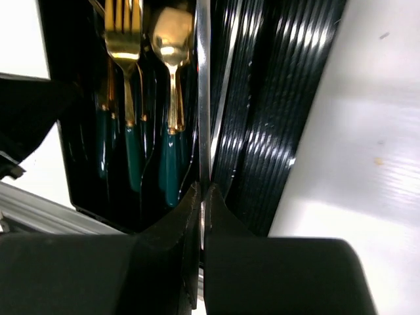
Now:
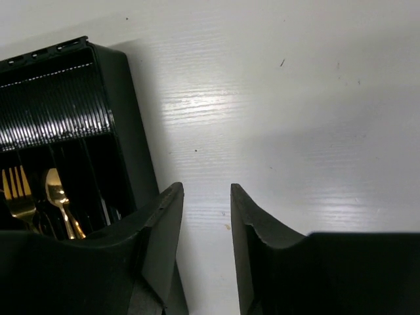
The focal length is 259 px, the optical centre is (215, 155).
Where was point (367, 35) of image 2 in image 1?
out of view
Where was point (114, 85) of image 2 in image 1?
out of view
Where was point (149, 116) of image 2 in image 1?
out of view
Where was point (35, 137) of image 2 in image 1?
out of view
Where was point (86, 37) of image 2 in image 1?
out of view
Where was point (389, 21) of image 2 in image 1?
out of view
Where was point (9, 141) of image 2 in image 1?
out of view
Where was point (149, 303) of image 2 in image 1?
on the gripper
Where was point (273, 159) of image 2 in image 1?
out of view
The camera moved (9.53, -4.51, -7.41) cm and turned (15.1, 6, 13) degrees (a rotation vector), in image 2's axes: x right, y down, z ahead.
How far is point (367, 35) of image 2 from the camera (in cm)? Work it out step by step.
Match in image 1: out of view, so can't triangulate
Depth ≈ 20.9 cm
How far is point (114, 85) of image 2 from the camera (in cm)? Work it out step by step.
Match in image 1: out of view, so can't triangulate
Depth ≈ 22.8 cm
